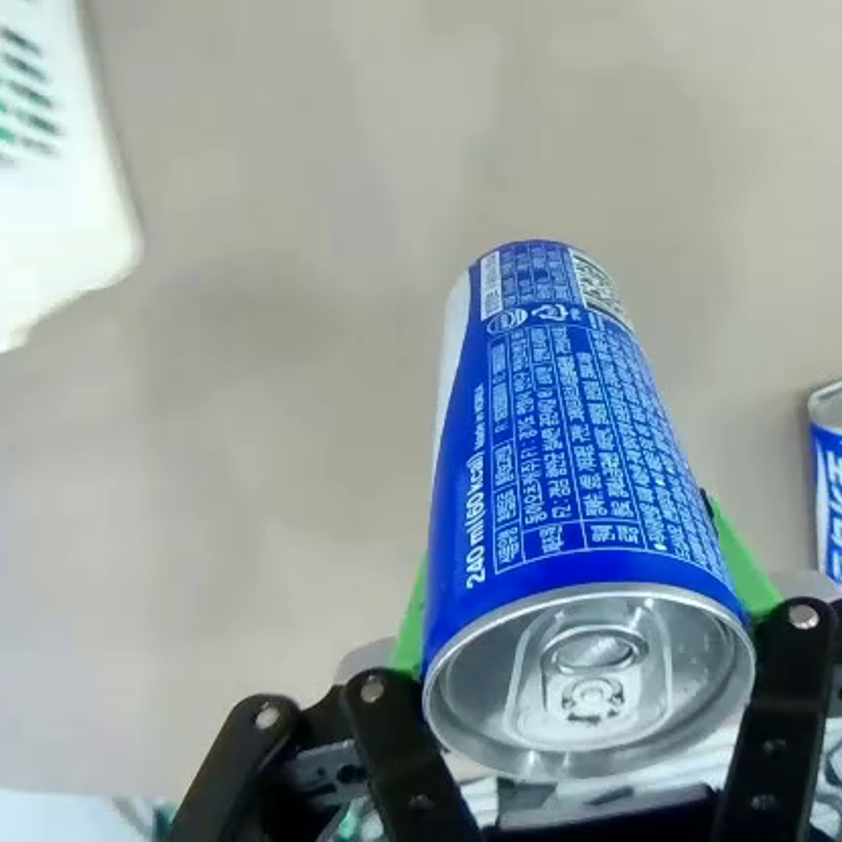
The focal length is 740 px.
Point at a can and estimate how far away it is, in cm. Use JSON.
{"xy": [587, 644], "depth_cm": 10.2}
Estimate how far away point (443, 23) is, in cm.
25.9
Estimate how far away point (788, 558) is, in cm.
36.8
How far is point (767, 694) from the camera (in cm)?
8.6
